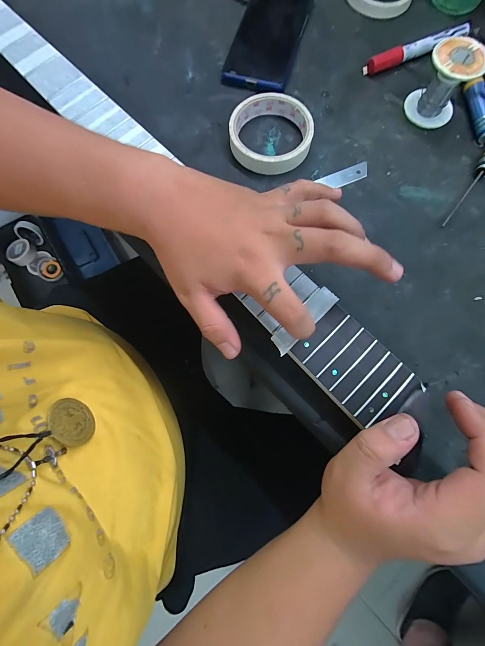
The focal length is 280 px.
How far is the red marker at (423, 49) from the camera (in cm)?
34.0
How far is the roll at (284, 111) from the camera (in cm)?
31.3
